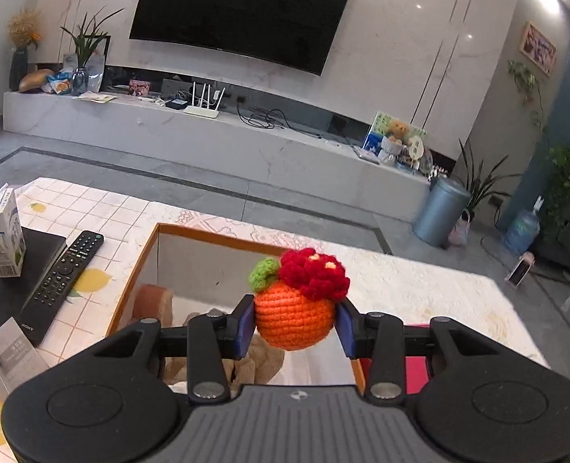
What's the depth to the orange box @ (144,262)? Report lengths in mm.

289 millimeters.

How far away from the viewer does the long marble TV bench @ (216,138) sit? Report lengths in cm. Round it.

162 centimeters.

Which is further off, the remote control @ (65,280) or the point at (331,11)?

The point at (331,11).

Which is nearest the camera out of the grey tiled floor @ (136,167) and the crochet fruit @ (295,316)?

The crochet fruit.

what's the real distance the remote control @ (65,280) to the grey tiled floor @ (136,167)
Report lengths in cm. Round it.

139 centimeters.

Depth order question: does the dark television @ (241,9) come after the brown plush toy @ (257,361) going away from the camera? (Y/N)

Y.

